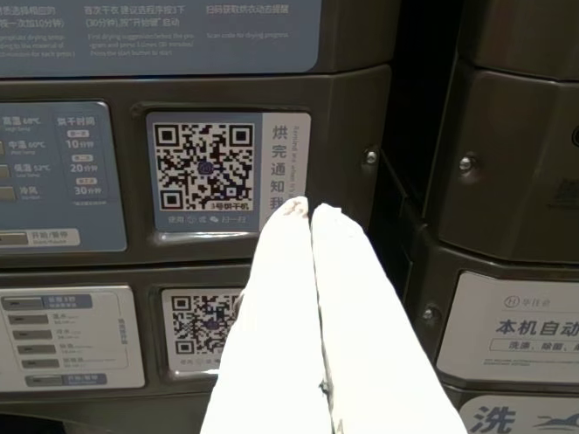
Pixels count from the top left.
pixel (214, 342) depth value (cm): 44.1
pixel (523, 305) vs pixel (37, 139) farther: pixel (523, 305)
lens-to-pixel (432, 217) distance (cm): 43.6
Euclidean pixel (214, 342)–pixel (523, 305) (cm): 23.8
